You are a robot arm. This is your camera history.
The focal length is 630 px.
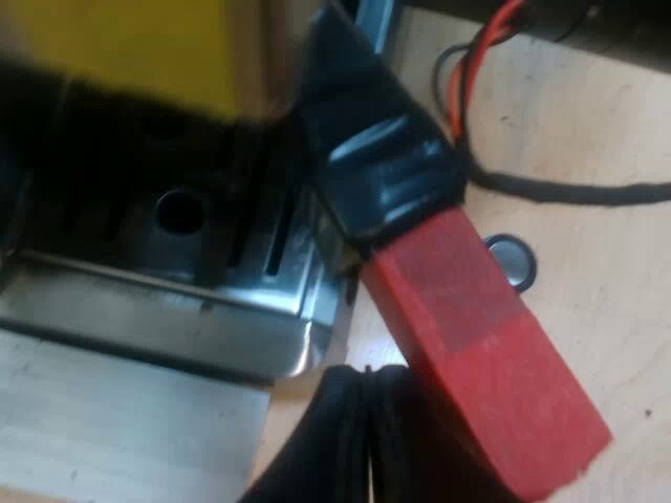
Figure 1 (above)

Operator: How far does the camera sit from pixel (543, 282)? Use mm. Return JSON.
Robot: {"answer_mm": 320}
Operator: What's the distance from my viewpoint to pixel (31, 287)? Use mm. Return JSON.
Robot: {"answer_mm": 235}
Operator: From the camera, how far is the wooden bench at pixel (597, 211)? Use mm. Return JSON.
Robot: {"answer_mm": 335}
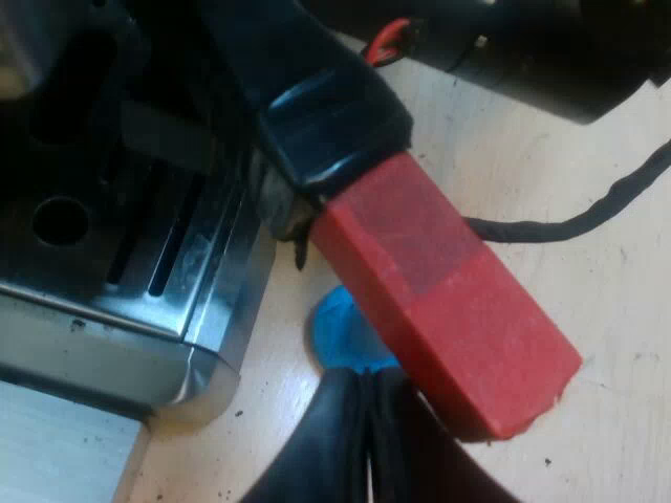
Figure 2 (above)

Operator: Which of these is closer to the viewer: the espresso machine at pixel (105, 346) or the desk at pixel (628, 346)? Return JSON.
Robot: {"answer": "espresso machine"}
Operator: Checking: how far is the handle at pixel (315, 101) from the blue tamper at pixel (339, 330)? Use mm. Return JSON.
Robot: {"answer_mm": 177}
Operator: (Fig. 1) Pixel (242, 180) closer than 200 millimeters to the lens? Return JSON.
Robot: {"answer": false}
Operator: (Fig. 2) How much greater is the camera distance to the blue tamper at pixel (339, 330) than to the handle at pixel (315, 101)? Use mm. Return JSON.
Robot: {"answer_mm": 167}
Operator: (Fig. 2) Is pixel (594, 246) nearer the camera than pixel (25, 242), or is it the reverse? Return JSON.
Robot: {"answer": "pixel (25, 242)"}
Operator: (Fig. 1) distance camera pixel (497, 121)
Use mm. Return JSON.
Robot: {"answer_mm": 343}
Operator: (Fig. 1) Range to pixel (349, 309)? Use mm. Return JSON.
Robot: {"answer_mm": 281}
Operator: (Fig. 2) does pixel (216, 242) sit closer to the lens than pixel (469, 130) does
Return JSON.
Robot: {"answer": true}
